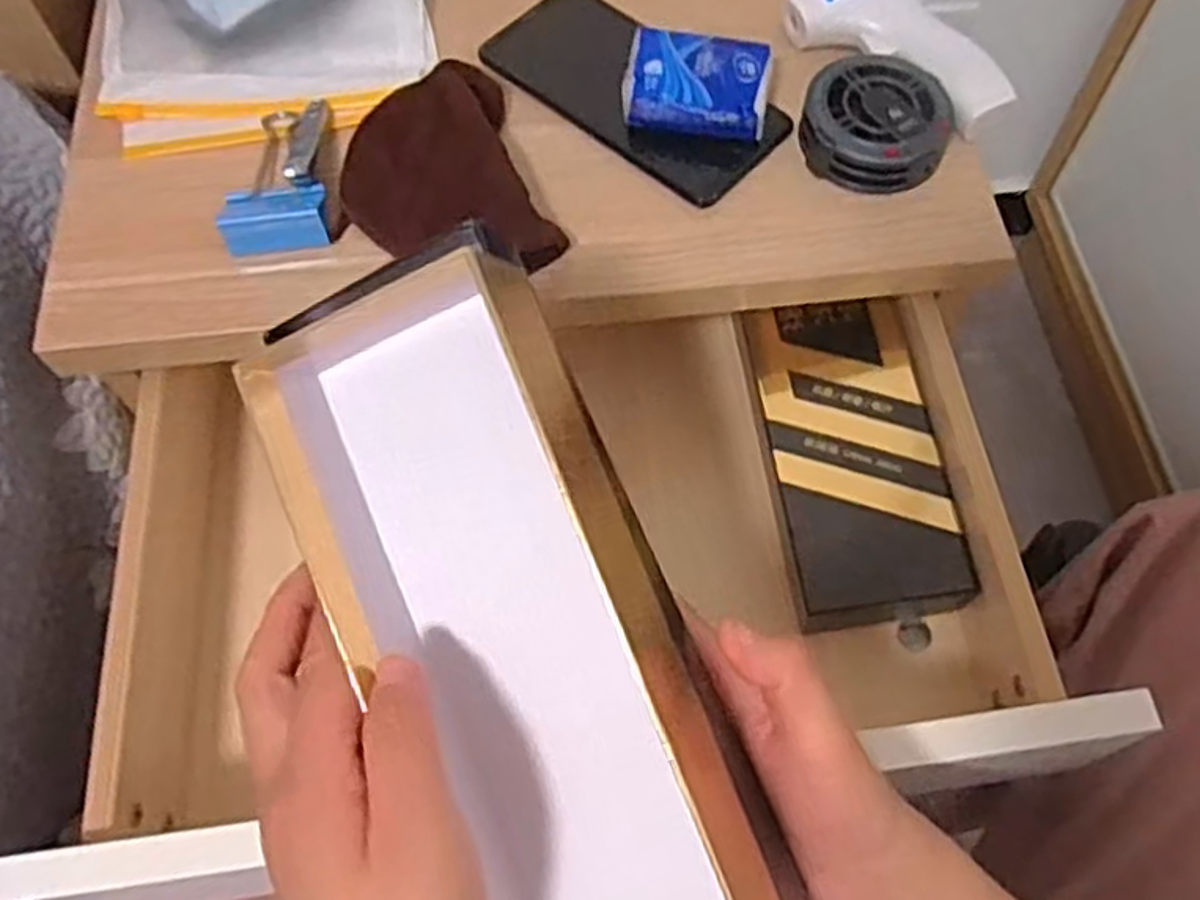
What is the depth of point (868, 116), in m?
0.54
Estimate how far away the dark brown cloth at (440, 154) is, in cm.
51.2
